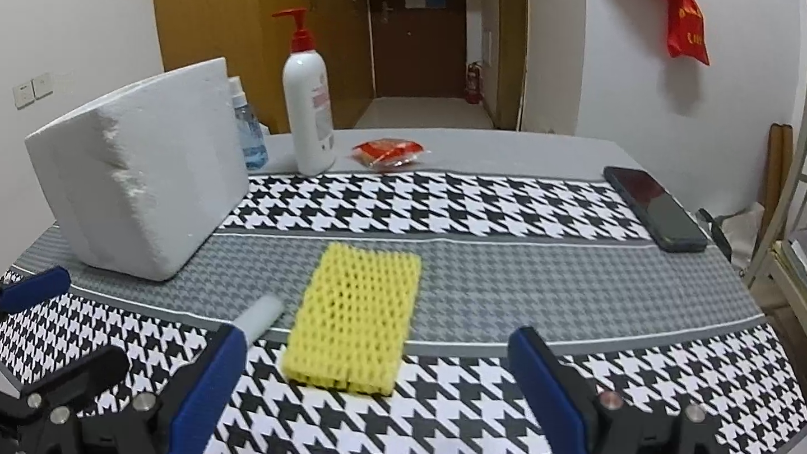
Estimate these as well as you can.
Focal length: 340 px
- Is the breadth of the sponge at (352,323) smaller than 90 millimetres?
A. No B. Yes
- B
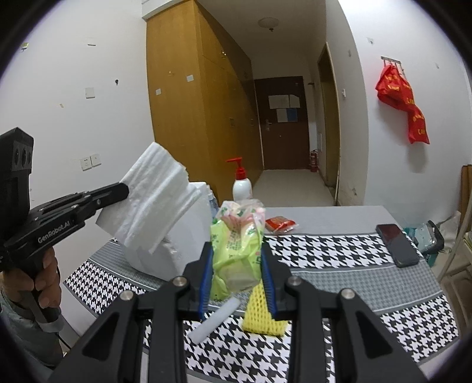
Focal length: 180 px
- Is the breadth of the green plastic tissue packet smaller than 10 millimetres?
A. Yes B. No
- B
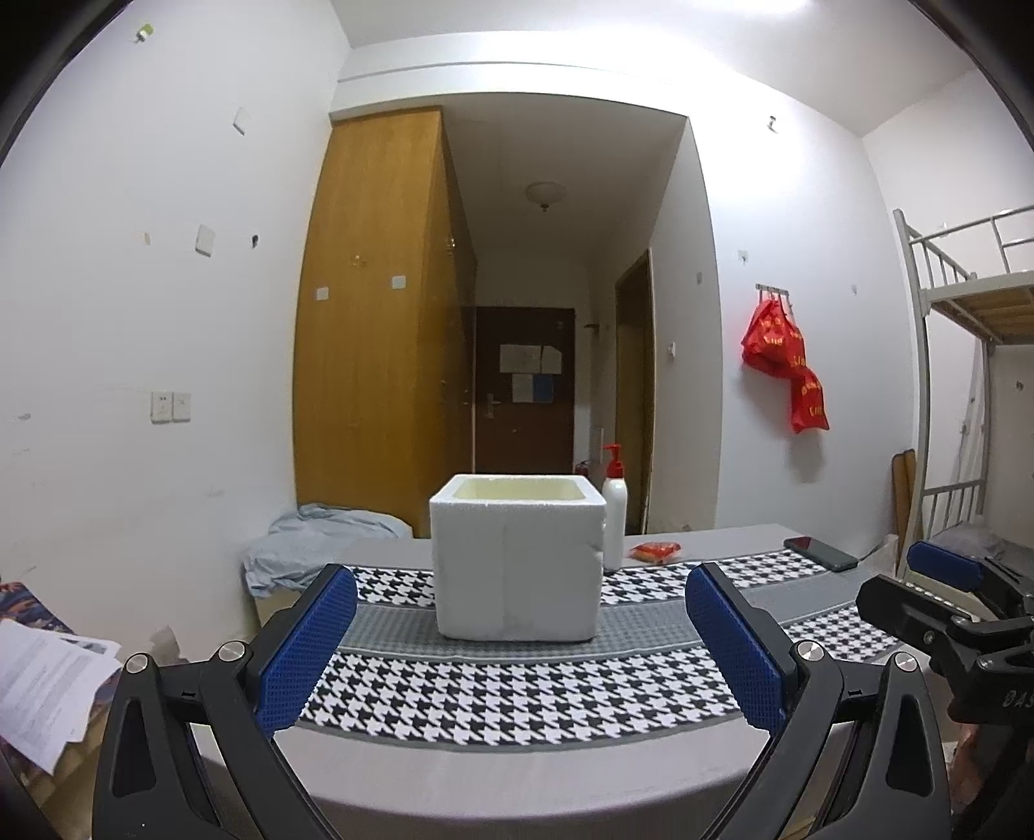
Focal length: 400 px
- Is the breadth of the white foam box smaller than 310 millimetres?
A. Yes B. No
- A
